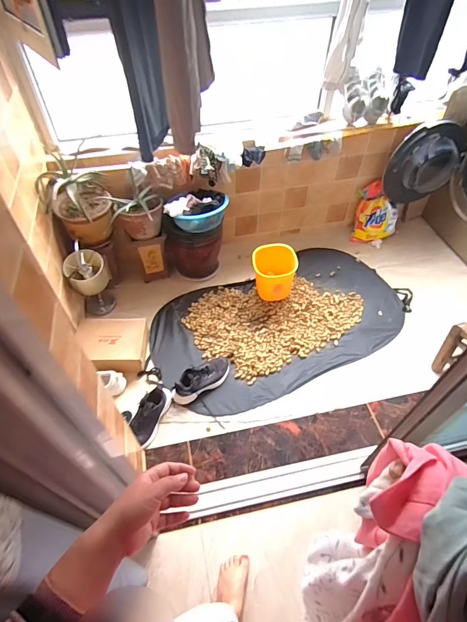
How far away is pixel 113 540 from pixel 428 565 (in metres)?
0.33

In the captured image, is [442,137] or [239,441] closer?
[239,441]

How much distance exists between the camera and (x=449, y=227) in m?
2.04

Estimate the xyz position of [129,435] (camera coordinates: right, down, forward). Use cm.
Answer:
(-35.7, 42.6, 118.6)

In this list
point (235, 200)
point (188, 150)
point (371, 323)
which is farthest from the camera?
point (235, 200)

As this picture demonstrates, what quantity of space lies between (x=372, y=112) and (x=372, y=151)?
0.19 meters

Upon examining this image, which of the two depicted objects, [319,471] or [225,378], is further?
[225,378]

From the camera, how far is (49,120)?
1.54 m

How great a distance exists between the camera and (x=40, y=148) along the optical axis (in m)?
1.53

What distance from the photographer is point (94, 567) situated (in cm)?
38.4

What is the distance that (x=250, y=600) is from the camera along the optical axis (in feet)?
3.57

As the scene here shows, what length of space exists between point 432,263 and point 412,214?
0.40m

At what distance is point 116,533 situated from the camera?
40.5 cm

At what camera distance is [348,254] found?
2.04 metres

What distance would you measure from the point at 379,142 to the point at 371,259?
593 mm

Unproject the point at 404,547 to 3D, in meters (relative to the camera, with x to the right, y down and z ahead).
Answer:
(0.181, 0.251, 0.374)

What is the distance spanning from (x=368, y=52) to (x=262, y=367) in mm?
1467

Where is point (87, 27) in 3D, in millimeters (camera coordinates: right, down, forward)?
(-606, -1171, 1488)

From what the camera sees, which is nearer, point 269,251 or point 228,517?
point 228,517

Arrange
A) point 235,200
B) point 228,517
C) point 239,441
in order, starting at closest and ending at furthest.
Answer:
point 228,517 < point 239,441 < point 235,200

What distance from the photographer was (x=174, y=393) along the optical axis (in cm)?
148.1

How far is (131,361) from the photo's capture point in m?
1.50

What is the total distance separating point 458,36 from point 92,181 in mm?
1758
